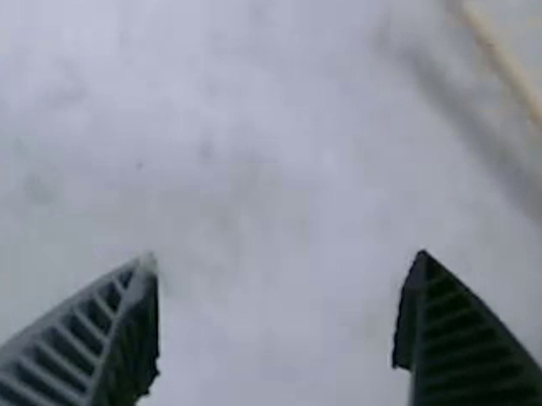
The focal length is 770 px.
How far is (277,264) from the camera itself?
15.8 cm

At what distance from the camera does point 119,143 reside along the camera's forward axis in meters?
0.155

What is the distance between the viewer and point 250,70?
15.5 cm

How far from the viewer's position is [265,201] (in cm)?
15.7

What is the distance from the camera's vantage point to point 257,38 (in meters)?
0.155

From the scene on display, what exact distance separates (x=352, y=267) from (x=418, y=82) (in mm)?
39

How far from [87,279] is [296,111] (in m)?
0.055

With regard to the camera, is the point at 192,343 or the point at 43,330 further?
the point at 192,343

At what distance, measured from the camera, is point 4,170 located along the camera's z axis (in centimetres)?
15.5

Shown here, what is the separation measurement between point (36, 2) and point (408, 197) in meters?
0.085

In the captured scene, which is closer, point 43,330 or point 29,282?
point 43,330

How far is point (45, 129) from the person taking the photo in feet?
0.506

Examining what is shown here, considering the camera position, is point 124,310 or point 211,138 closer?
point 124,310

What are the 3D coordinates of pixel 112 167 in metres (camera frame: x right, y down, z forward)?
(-0.032, -0.007, 0.155)

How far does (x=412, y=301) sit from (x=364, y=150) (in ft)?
0.136

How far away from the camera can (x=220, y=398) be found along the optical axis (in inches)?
6.28

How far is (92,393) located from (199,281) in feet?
0.202

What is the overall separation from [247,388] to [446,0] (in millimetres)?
87

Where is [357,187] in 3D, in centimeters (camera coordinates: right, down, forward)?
(1.7, -0.3, 15.8)

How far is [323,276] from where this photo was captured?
15.9cm

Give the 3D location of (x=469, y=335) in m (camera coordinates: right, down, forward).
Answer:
(0.028, 0.018, 0.115)
